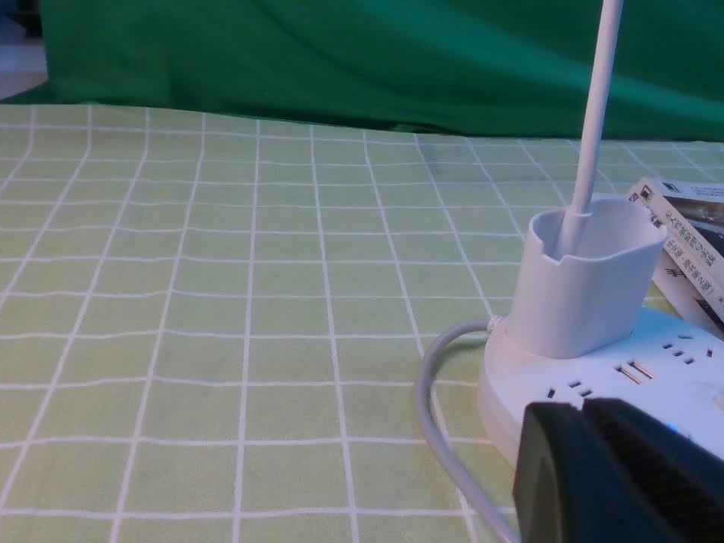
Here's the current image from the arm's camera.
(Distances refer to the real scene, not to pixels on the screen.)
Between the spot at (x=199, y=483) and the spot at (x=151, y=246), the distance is 21.1 centimetres.
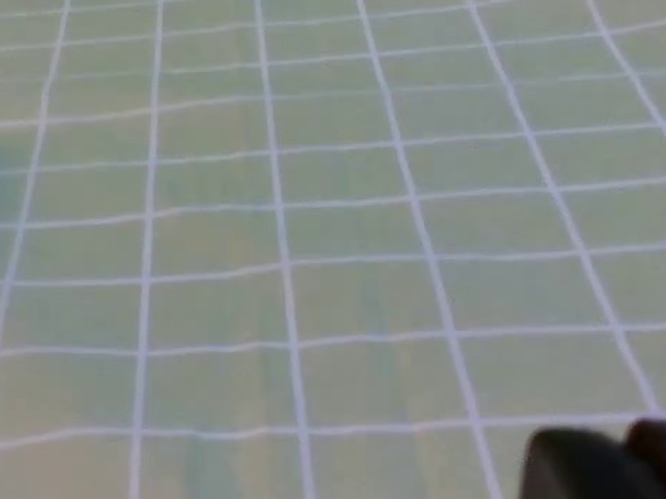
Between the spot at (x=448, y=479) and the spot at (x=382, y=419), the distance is 2.6 centimetres.
